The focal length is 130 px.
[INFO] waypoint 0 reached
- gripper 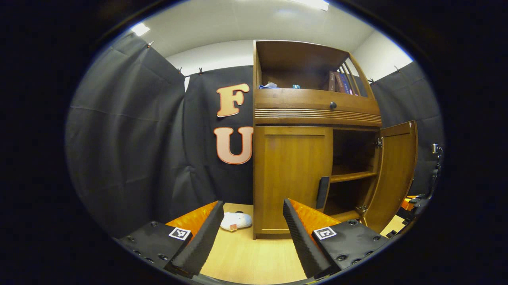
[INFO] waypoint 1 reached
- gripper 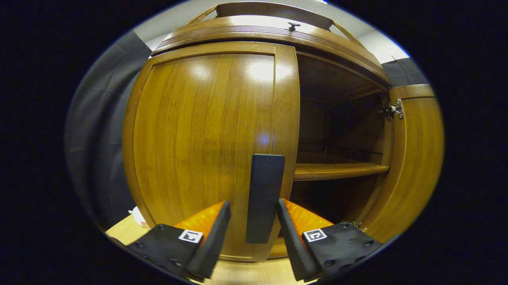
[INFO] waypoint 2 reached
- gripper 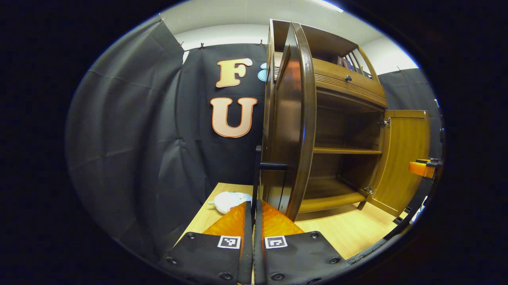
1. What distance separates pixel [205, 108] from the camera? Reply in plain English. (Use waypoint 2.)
Estimated at 0.861 metres.
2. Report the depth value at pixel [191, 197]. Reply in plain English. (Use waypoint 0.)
That's 0.880 metres.
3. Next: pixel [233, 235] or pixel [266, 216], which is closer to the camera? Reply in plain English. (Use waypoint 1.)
Pixel [266, 216] is closest.
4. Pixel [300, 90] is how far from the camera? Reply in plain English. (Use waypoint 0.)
Estimated at 0.415 metres.
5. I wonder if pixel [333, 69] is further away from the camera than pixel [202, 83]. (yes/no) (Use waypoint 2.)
No
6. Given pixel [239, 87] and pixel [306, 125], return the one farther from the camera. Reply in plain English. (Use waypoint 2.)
Pixel [239, 87] is deeper.
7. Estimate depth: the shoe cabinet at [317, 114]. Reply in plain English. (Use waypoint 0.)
Looks like 0.403 metres.
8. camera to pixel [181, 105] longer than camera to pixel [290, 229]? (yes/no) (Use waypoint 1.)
Yes
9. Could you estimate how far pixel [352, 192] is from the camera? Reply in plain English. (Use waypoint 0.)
The depth is 0.537 metres.
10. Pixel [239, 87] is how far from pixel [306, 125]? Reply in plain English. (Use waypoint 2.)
~0.852 metres
